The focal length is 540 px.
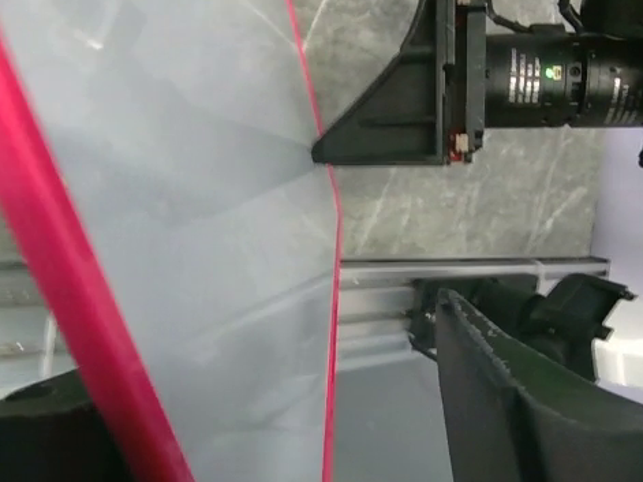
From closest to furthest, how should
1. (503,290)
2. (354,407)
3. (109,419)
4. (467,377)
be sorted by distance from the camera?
(109,419)
(467,377)
(354,407)
(503,290)

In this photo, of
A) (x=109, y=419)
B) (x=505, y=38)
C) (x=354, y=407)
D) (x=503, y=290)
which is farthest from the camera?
(x=503, y=290)

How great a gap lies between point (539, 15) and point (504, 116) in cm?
32.0

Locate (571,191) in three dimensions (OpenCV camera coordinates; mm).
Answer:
(311, -61, 640)

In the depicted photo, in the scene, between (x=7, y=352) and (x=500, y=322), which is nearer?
(x=7, y=352)

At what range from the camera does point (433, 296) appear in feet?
1.617

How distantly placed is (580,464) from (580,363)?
42.8cm

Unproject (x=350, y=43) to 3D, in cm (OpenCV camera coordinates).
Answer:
(2.3, -15.3, 41.2)

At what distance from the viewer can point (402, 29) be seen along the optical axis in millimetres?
441

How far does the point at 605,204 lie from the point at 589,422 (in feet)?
2.516

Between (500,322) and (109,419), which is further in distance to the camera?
(500,322)

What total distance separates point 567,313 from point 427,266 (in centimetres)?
12.9

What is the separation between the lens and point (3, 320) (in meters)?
0.304

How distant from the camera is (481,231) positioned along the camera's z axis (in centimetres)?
54.2

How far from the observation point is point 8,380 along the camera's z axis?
31.0 centimetres

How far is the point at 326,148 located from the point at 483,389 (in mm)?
243

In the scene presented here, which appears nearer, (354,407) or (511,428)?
(511,428)

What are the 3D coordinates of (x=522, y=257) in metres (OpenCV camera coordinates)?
(0.230, 0.019, 0.595)

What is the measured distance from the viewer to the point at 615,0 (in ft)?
0.851

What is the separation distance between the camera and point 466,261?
532 millimetres

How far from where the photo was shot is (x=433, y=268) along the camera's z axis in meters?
0.499

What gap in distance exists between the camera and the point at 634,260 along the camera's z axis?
0.698 meters

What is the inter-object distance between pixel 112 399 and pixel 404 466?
1.680ft
